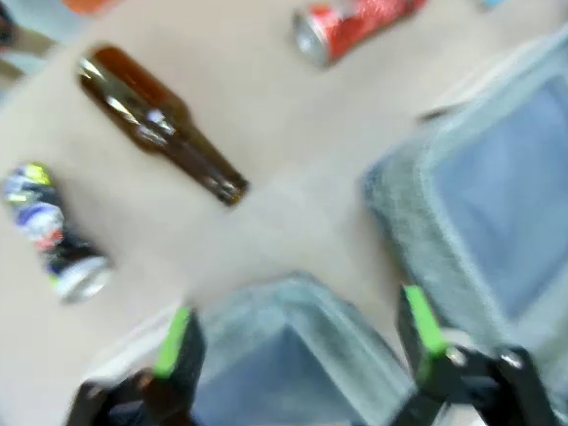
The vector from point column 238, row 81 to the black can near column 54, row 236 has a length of 214 millimeters.
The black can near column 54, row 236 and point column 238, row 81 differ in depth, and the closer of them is the black can near column 54, row 236.
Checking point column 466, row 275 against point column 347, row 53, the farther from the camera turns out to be point column 347, row 53.
